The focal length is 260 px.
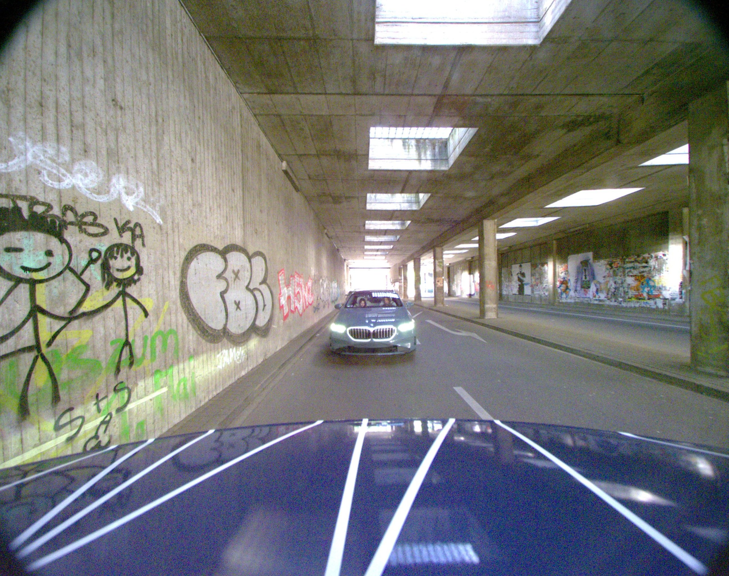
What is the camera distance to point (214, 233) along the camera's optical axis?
3.71 metres

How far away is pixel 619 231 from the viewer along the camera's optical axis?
13.3 metres

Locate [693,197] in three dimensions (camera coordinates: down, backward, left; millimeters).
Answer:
(-1377, -3791, -4852)

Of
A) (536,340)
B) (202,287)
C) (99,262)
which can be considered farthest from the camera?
(536,340)

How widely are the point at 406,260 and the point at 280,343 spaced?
24.0m

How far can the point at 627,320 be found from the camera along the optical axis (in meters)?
11.2

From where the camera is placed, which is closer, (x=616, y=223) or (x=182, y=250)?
(x=182, y=250)

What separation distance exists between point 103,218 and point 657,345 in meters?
10.7

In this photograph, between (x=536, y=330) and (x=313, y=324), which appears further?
(x=313, y=324)

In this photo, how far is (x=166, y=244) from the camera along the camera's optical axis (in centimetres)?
280

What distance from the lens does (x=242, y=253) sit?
4.53m

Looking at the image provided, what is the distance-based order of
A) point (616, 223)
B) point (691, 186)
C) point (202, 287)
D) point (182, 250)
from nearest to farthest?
point (182, 250) → point (202, 287) → point (691, 186) → point (616, 223)

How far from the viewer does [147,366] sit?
98.8 inches

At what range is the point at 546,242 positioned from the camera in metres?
18.3

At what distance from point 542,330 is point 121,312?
33.2 feet

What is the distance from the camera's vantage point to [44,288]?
171 cm

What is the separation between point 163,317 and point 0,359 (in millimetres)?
1246

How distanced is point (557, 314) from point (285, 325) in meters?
14.5

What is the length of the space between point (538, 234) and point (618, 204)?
6651 millimetres

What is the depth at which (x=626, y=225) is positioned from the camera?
12949 millimetres

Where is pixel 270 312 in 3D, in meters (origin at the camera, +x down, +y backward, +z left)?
(0.48, -5.84, 2.17)

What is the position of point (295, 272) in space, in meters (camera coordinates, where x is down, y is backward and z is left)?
(-0.57, -8.08, 2.22)
